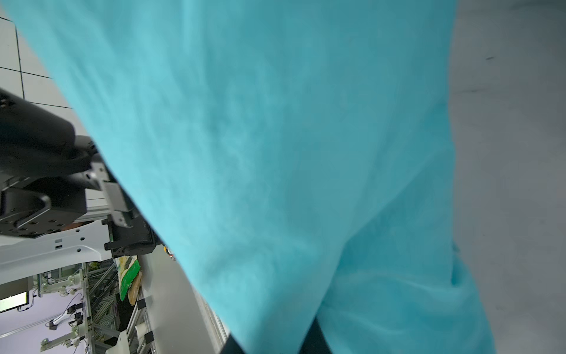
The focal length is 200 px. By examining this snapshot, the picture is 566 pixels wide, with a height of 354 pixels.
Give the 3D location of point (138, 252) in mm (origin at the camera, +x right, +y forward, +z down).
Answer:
(-298, 427, 152)

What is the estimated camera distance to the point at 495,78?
13.9cm

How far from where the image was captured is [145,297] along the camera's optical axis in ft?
2.355

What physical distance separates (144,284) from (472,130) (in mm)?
939

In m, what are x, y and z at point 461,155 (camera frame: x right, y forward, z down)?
(0.141, 0.151, -0.016)

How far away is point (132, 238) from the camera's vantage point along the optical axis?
1.298 ft

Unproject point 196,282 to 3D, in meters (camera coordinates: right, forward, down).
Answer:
(-0.040, 0.099, 0.049)

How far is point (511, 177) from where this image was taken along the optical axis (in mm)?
135

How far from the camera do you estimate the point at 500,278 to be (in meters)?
0.140

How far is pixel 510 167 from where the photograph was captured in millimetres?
136

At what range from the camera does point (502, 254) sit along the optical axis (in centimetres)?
13.9

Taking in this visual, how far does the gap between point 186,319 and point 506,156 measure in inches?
24.88

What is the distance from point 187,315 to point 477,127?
2.019 feet

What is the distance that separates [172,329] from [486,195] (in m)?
0.724

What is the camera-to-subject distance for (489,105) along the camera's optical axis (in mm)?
141

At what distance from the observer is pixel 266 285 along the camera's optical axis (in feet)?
0.261
